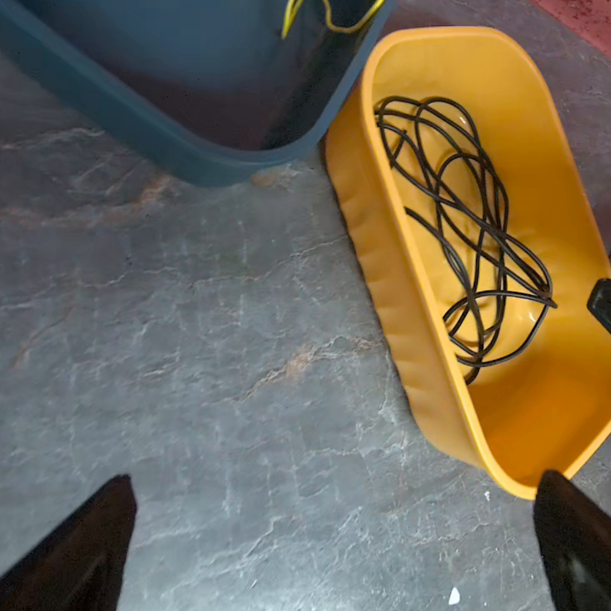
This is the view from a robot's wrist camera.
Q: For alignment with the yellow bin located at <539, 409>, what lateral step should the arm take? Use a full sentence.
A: The horizontal offset in the image from the tool tip to the yellow bin located at <539, 409> is 13.9 cm right.
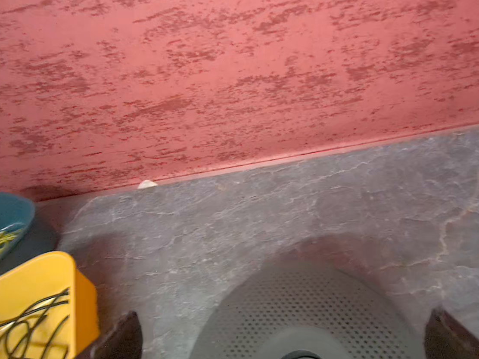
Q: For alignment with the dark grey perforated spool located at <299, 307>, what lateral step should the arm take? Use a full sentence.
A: The horizontal offset in the image from the tool tip to the dark grey perforated spool located at <299, 307> is 2.1 cm right.
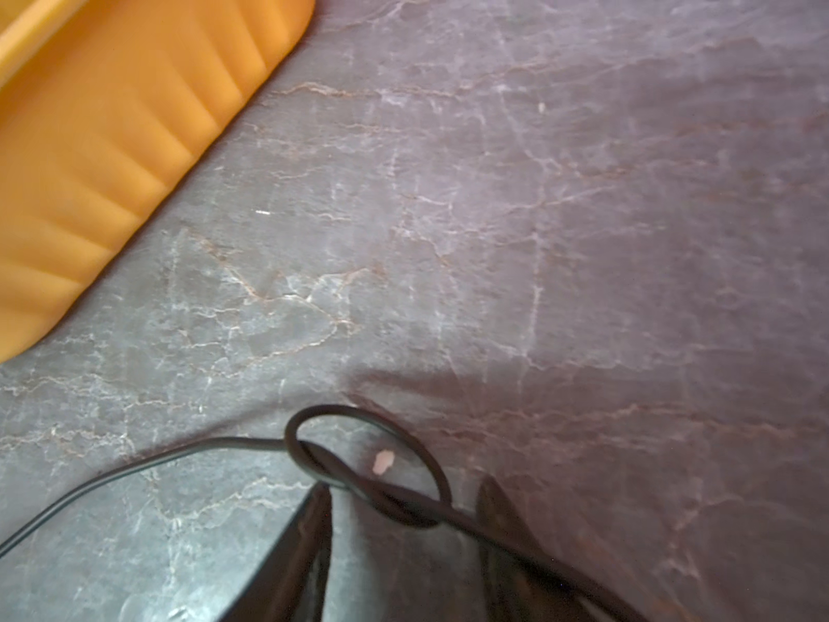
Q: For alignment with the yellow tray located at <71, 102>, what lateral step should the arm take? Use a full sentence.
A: The horizontal offset in the image from the tool tip to the yellow tray located at <71, 102> is 9.2 cm left.
